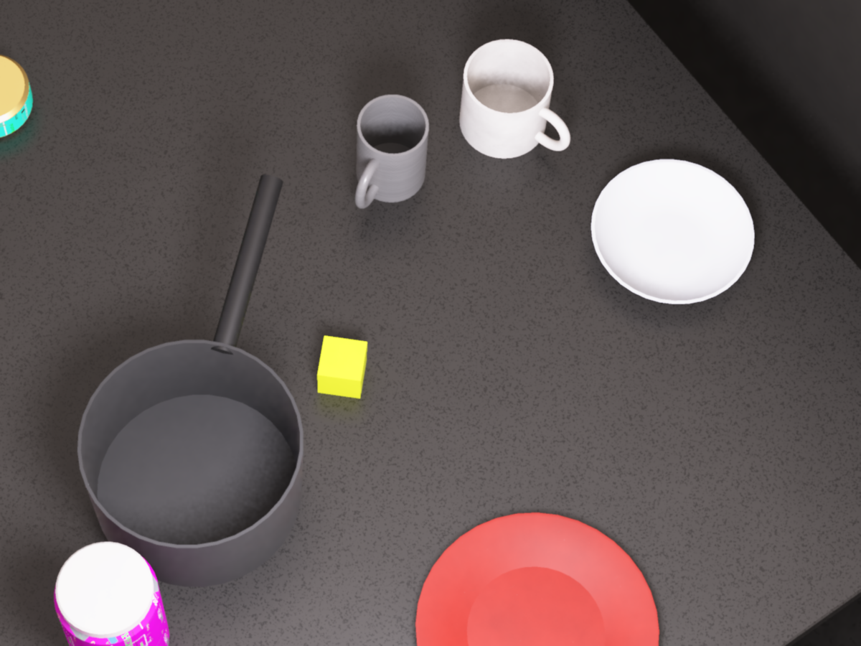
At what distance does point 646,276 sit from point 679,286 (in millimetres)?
34

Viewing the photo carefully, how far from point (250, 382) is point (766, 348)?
0.508 metres

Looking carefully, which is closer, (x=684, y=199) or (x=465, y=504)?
(x=465, y=504)

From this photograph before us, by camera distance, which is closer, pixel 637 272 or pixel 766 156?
pixel 637 272

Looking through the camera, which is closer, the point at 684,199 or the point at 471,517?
the point at 471,517

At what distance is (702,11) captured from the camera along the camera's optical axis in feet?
7.939

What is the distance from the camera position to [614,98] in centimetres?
217.4

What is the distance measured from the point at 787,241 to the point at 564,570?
1.386ft

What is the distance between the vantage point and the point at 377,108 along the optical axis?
2.069m

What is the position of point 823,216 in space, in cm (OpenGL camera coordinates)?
(45.4, 12.3, -243.1)

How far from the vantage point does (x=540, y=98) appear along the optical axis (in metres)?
2.150

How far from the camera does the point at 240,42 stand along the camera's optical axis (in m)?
2.185

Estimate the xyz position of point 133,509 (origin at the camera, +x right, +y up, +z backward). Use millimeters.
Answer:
(-276, -174, -1955)

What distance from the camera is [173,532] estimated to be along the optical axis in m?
1.947

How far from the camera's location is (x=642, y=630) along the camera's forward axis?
6.274 ft

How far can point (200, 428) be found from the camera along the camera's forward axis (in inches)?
78.46

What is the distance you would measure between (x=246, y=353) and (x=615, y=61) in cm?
55.0
